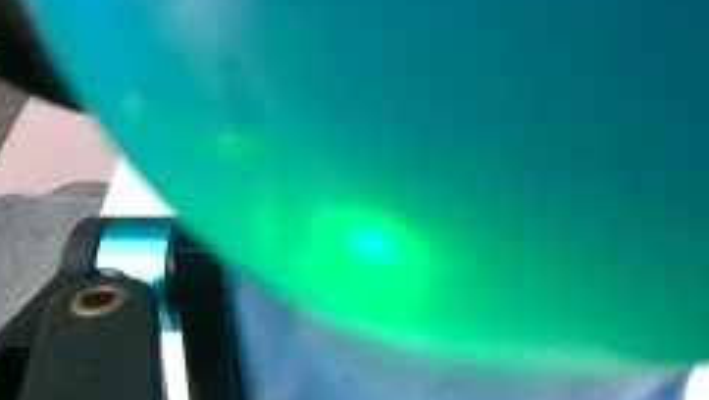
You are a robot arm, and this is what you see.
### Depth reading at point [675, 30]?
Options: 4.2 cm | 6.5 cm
4.2 cm

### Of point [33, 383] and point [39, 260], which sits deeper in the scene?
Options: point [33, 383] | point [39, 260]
point [39, 260]

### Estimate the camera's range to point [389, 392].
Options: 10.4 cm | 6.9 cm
6.9 cm

